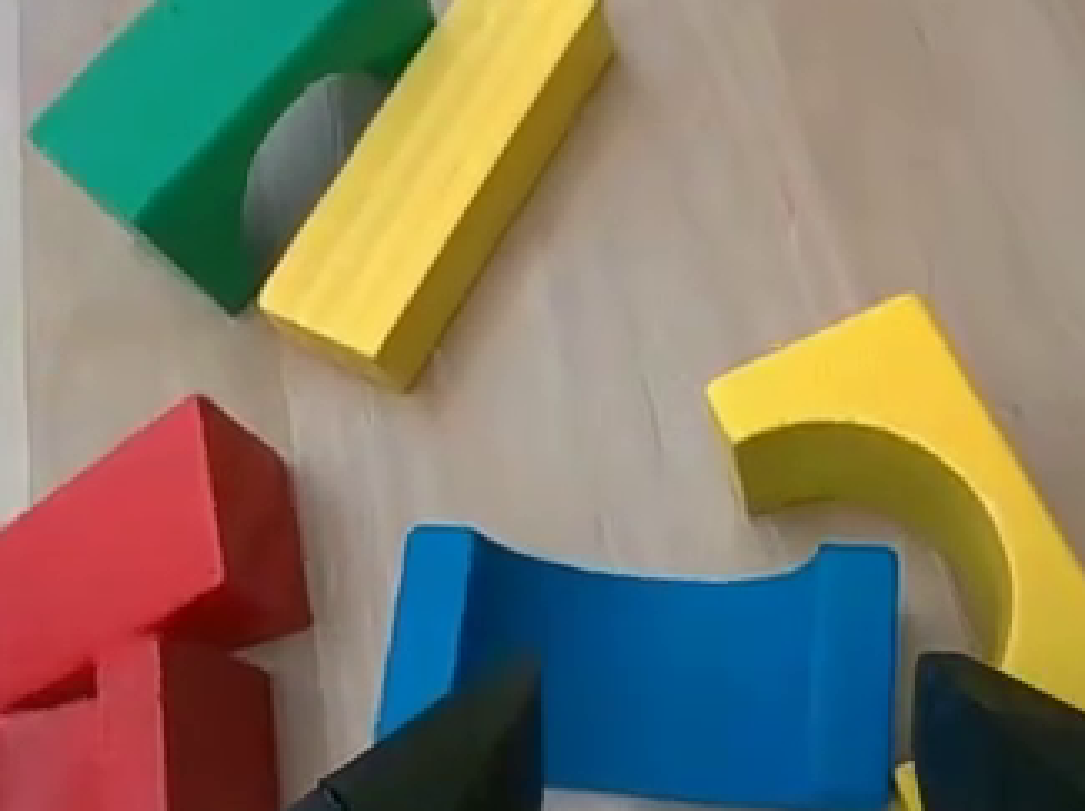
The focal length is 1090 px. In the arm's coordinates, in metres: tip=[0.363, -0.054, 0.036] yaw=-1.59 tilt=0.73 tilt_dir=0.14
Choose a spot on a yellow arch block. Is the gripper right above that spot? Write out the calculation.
Yellow arch block: pixel (939, 492)
Spot straight below the gripper: (744, 763)
Offset right in the picture ≈ 0.026 m
Offset up in the picture ≈ 0.032 m
Picture right, in the arm's axes = (cos(yaw), sin(yaw)) = (cos(-1.59), sin(-1.59)) = (-0.019, -1.000)
Picture up, in the arm's axes = (-sin(yaw), cos(yaw)) = (1.000, -0.019)
Move = offset right × picture right + offset up × picture up = 0.026 × (-0.019, -1.000) + 0.032 × (1.000, -0.019) = (0.032, -0.027) m
Target = tip + move = (0.363, -0.054) + (0.032, -0.027) = (0.395, -0.081) m
Length of the move = √(0.032² + (-0.027)²) = 0.042 m
Lined up (within 0.02 m)? 0.042 ≥ 0.02, so no
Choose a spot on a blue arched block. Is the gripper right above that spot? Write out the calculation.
Blue arched block: pixel (656, 672)
Spot straight below the gripper: (744, 763)
Offset right in the picture ≈ -0.011 m
Offset up in the picture ≈ 0.012 m
Picture right, in the arm's axes = (cos(yaw), sin(yaw)) = (cos(-1.59), sin(-1.59)) = (-0.019, -1.000)
Picture up, in the arm's axes = (-sin(yaw), cos(yaw)) = (1.000, -0.019)
Move = offset right × picture right + offset up × picture up = -0.011 × (-0.019, -1.000) + 0.012 × (1.000, -0.019) = (0.012, 0.011) m
Target = tip + move = (0.363, -0.054) + (0.012, 0.011) = (0.375, -0.043) m
Length of the move = √(0.012² + 0.011²) = 0.016 m
Lined up (within 0.02 m)? 0.016 < 0.02, so yes
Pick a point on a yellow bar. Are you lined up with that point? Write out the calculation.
Yellow bar: pixel (442, 168)
Spot straight below the gripper: (744, 763)
Offset right in the picture ≈ -0.044 m
Offset up in the picture ≈ 0.093 m
Picture right, in the arm's axes = (cos(yaw), sin(yaw)) = (cos(-1.59), sin(-1.59)) = (-0.019, -1.000)
Picture up, in the arm's axes = (-sin(yaw), cos(yaw)) = (1.000, -0.019)
Move = offset right × picture right + offset up × picture up = -0.044 × (-0.019, -1.000) + 0.093 × (1.000, -0.019) = (0.094, 0.042) m
Target = tip + move = (0.363, -0.054) + (0.094, 0.042) = (0.457, -0.012) m
Length of the move = √(0.094² + 0.042²) = 0.103 m
Lined up (within 0.02 m)? 0.103 ≥ 0.02, so no
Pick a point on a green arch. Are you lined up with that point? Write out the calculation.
Green arch: pixel (222, 88)
Spot straight below the gripper: (744, 763)
Offset right in the picture ≈ -0.074 m
Offset up in the picture ≈ 0.100 m
Picture right, in the arm's axes = (cos(yaw), sin(yaw)) = (cos(-1.59), sin(-1.59)) = (-0.019, -1.000)
Picture up, in the arm's axes = (-sin(yaw), cos(yaw)) = (1.000, -0.019)
Move = offset right × picture right + offset up × picture up = -0.074 × (-0.019, -1.000) + 0.100 × (1.000, -0.019) = (0.101, 0.072) m
Target = tip + move = (0.363, -0.054) + (0.101, 0.072) = (0.464, 0.018) m
Length of the move = √(0.101² + 0.072²) = 0.124 m
Lined up (within 0.02 m)? 0.124 ≥ 0.02, so no
